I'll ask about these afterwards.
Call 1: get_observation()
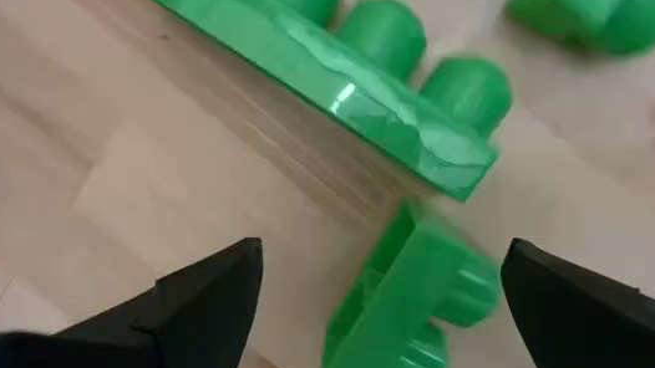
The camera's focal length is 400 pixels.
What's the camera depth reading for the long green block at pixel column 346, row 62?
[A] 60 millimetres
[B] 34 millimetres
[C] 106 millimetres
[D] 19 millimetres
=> C
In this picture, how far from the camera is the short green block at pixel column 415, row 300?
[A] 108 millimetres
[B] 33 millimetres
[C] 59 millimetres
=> A
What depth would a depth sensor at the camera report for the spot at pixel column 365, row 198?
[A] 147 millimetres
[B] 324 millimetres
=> A
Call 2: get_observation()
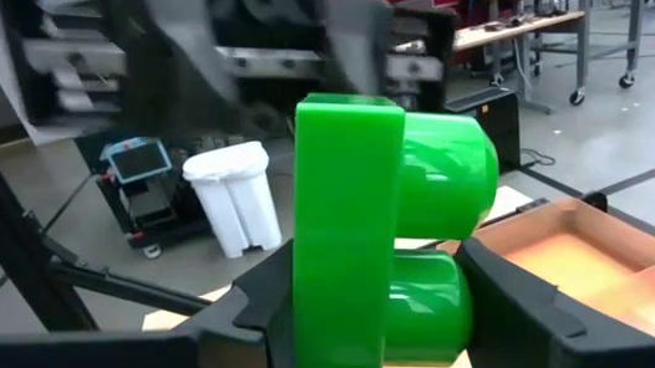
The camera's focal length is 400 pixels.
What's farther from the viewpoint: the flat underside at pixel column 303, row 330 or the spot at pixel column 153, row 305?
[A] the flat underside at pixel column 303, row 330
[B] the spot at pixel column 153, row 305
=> B
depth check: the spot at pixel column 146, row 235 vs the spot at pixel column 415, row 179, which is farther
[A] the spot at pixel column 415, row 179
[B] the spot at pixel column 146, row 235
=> B
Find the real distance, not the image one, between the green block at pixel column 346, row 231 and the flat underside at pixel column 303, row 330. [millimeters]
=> 22 millimetres.
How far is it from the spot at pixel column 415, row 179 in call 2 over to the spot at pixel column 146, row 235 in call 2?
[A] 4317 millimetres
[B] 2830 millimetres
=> B
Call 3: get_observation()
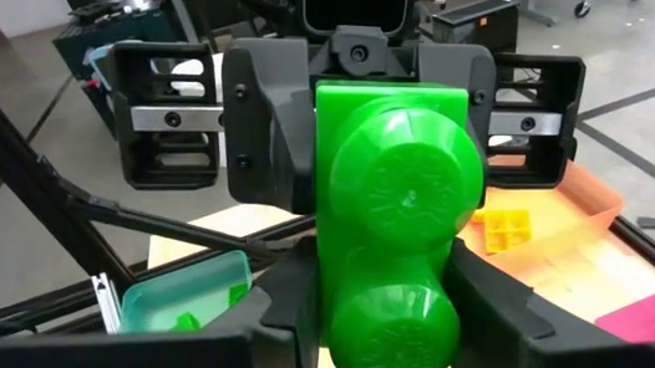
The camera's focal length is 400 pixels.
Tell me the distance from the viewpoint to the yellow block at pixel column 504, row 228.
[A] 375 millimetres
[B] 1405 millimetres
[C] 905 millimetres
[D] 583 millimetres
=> D
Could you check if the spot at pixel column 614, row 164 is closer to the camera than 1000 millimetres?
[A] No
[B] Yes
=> A
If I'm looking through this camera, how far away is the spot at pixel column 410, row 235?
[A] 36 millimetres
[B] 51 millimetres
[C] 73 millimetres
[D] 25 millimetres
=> C
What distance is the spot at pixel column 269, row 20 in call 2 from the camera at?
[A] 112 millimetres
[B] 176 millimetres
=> B
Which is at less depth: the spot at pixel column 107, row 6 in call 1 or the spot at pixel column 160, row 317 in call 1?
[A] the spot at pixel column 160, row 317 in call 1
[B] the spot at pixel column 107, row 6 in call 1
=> A
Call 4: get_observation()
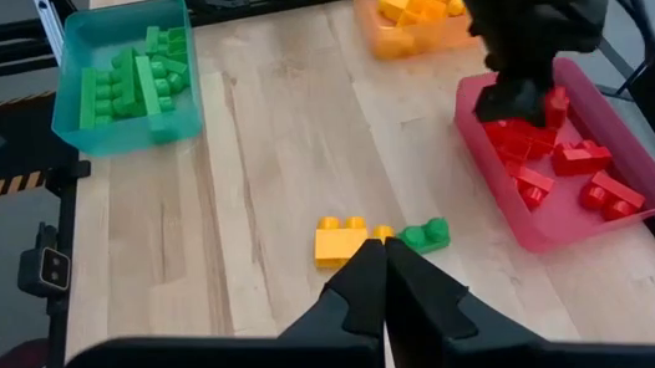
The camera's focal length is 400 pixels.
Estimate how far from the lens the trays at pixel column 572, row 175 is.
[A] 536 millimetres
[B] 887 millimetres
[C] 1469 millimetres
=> A
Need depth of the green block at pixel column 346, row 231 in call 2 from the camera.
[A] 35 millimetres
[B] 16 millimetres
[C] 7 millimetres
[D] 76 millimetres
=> D
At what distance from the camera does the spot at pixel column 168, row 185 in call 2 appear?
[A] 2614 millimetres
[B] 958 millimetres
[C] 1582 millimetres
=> A
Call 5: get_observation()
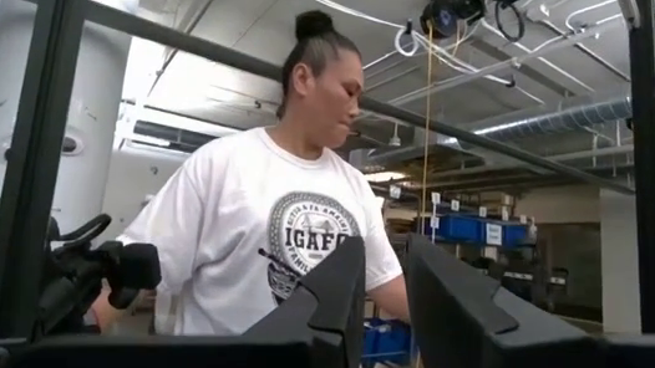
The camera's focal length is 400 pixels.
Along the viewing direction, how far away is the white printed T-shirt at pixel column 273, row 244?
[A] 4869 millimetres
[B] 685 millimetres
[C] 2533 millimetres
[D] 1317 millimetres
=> B
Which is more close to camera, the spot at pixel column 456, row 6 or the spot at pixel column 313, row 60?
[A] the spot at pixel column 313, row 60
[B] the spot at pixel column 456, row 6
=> A
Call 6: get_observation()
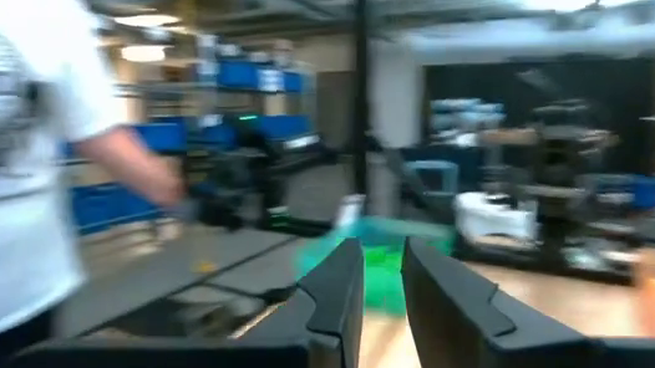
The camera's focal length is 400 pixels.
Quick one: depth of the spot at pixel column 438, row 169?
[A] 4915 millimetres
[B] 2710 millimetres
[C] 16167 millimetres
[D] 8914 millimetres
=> B
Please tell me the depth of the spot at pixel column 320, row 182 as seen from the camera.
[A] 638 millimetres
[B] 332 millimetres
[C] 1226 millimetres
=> C
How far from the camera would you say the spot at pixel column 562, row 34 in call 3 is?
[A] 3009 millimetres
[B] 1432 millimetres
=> A
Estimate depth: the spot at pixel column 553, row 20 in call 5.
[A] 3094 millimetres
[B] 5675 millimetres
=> A
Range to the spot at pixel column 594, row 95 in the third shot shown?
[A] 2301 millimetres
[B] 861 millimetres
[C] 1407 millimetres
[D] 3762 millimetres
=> A
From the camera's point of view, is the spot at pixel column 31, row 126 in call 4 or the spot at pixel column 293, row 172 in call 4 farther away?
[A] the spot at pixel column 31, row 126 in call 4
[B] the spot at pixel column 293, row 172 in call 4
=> A
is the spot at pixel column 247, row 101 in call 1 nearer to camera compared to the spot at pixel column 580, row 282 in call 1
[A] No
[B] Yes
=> A
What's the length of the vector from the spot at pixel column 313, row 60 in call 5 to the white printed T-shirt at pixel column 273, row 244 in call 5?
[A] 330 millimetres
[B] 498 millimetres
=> A
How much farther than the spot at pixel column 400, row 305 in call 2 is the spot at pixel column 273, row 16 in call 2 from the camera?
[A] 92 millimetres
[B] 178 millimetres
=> A
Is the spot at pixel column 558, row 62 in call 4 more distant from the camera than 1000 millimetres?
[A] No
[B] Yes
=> A
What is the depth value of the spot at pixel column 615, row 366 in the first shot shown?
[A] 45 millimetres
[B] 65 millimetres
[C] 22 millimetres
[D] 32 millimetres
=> B
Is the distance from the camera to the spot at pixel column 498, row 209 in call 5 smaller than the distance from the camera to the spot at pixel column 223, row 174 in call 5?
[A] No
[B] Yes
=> A
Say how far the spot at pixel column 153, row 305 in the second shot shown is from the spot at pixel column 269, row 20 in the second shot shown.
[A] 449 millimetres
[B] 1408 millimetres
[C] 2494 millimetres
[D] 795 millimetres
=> A
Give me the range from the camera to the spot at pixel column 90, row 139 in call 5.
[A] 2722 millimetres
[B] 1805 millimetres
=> A
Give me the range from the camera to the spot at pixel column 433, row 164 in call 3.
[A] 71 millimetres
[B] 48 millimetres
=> A
